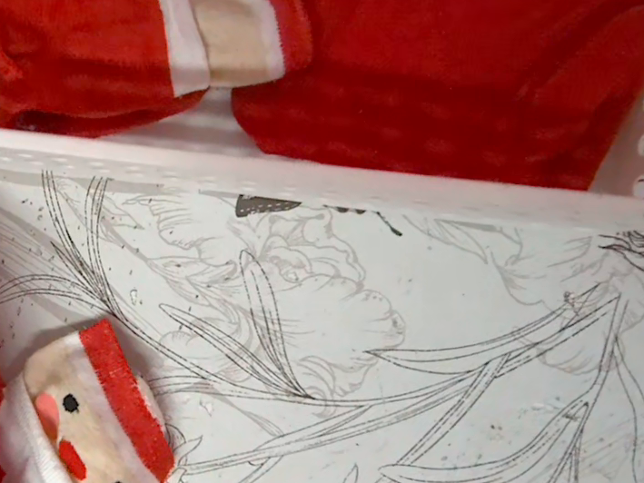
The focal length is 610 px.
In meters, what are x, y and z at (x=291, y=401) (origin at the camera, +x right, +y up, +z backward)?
(-0.014, -0.063, -0.270)

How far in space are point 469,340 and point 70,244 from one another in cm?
17.0

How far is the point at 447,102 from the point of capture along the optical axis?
26.7 cm

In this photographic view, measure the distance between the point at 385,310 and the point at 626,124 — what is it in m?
0.105

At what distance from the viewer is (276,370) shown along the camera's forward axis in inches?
10.65

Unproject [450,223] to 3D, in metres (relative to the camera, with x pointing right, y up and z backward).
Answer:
(0.046, 0.006, -0.287)

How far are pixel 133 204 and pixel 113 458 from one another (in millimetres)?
104

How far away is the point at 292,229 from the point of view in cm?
27.7

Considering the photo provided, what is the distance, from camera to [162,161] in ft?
0.616

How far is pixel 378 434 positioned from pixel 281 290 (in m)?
0.066

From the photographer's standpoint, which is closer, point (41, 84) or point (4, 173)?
point (41, 84)

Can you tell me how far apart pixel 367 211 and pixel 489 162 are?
0.046 meters

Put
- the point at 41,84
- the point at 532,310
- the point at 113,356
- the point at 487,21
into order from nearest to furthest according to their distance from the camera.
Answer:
the point at 41,84
the point at 113,356
the point at 487,21
the point at 532,310

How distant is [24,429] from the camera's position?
0.227 m

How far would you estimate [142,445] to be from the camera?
241 millimetres

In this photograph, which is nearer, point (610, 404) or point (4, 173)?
point (4, 173)

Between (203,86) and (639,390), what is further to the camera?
(639,390)

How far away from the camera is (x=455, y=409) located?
28.0cm

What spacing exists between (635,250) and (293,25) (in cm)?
15.4

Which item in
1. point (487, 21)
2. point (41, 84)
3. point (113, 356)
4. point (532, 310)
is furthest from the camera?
point (532, 310)

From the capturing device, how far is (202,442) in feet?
0.859

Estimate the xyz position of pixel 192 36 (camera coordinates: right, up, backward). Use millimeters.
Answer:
(-52, 77, -249)

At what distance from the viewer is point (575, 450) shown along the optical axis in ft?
0.938
